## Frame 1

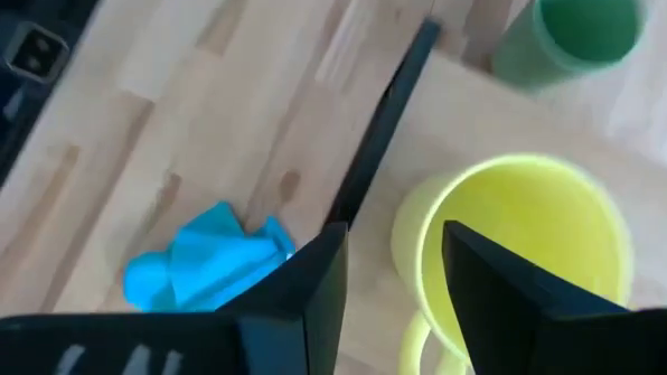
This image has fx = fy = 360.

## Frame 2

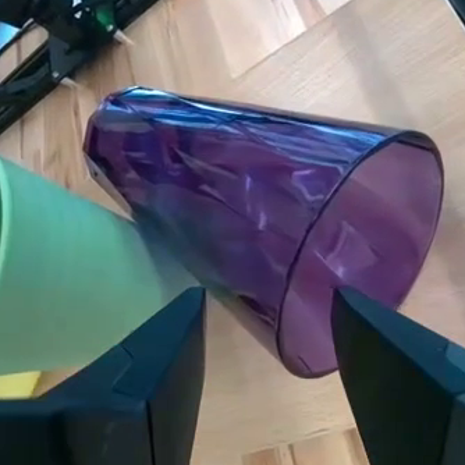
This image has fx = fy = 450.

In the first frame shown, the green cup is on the right.
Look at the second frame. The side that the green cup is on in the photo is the left.
